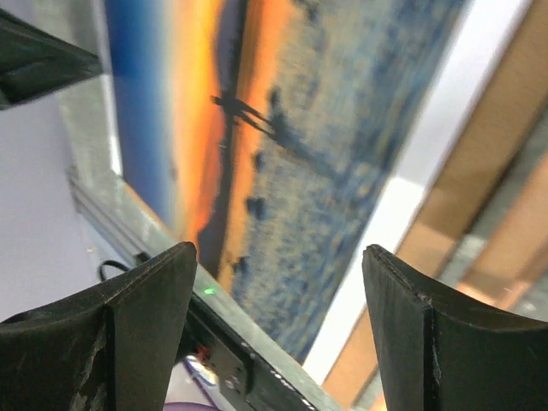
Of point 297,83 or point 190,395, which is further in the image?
point 190,395

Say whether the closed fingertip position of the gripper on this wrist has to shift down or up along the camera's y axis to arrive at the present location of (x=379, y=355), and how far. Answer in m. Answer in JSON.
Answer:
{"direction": "down", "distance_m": 0.032}

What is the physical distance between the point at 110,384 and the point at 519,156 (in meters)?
0.142

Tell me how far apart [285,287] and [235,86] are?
134 millimetres

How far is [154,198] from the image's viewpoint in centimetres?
35.8

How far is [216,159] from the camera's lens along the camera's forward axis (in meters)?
0.258

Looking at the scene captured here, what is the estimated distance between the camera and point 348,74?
0.160m

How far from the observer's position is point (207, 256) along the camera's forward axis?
1.071ft

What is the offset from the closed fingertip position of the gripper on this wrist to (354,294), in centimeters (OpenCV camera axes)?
(4.3, 3.2, 5.9)

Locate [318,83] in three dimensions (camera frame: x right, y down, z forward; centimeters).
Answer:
(2.1, -5.8, 17.5)

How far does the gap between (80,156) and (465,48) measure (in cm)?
47.9

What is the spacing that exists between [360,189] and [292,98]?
58mm

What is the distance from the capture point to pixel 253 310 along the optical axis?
0.300 meters

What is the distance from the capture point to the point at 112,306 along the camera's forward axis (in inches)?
3.33

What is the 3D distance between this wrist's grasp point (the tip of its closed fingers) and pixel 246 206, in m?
0.107

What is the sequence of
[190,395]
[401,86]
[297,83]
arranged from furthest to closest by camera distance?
[190,395], [297,83], [401,86]

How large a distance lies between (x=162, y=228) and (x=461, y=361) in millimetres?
346

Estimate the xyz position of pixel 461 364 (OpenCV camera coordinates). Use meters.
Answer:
(0.032, 0.027, 0.060)

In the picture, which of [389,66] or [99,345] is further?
[389,66]

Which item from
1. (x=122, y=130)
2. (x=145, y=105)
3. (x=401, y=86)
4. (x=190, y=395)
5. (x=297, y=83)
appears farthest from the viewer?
(x=190, y=395)

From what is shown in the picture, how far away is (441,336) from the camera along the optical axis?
6.9 centimetres

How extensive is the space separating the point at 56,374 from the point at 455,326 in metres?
0.069

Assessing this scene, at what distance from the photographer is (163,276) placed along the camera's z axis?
114mm

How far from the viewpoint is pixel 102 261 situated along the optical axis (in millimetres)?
597

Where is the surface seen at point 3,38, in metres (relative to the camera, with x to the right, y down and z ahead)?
(-0.198, -0.123, 0.280)

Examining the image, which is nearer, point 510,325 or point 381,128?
point 510,325

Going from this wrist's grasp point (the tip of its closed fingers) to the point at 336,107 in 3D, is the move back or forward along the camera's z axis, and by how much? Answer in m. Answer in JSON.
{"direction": "forward", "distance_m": 0.023}
